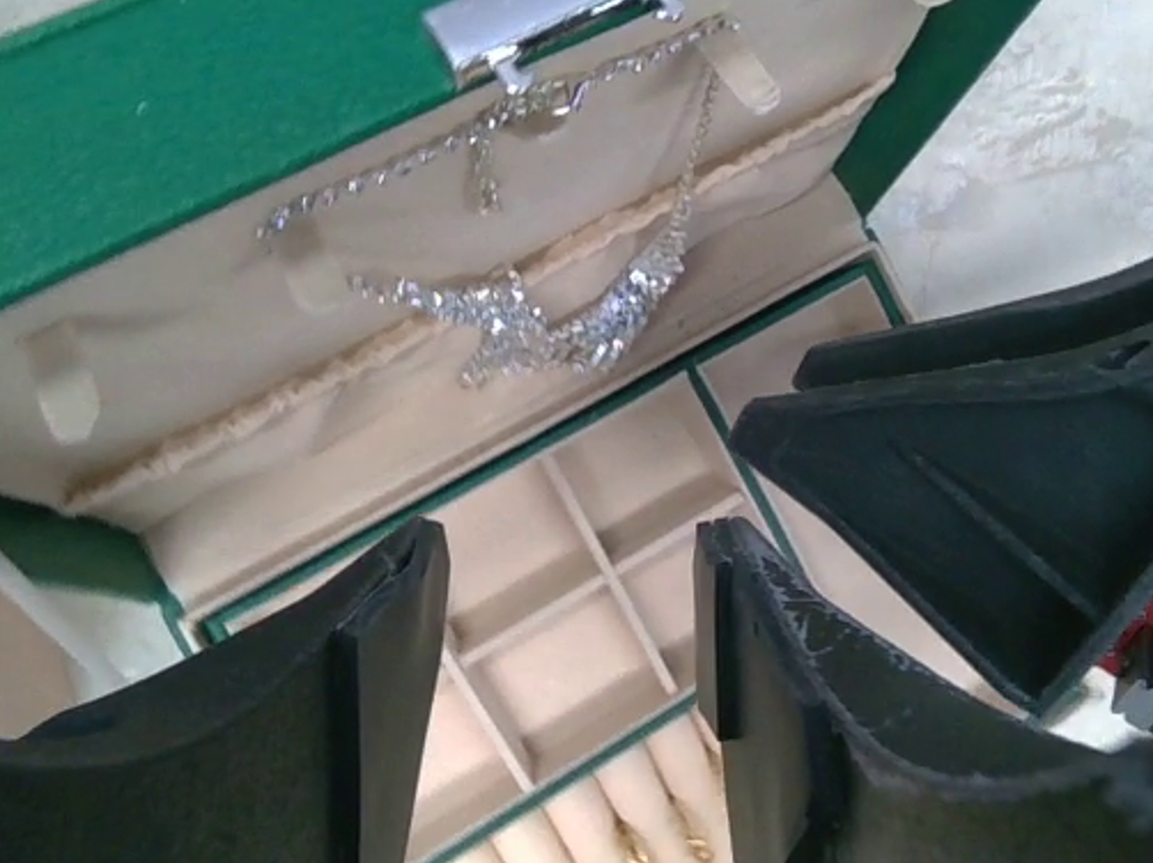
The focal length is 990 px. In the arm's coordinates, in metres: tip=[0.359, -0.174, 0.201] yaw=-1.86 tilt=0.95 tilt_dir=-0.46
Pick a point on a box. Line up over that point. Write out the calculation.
Box: pixel (109, 336)
Spot straight below the gripper: (496, 511)
Gap right in the image: about -0.073 m
Gap up in the image: about 0.031 m
Image right, in the arm's axes = (cos(yaw), sin(yaw)) = (cos(-1.86), sin(-1.86)) = (-0.285, -0.958)
Image up, in the arm's axes = (-sin(yaw), cos(yaw)) = (0.958, -0.285)
Move = gap right * image right + gap up * image up = -0.073 * (-0.285, -0.958) + 0.031 * (0.958, -0.285) = (0.051, 0.061) m
Goal = tip + move = (0.359, -0.174) + (0.051, 0.061) = (0.410, -0.113) m
Distance to move = sqrt(0.051^2 + 0.061^2) = 0.080 m
Lined up before the move (within 0.02 m)? 0.080 >= 0.02, so no
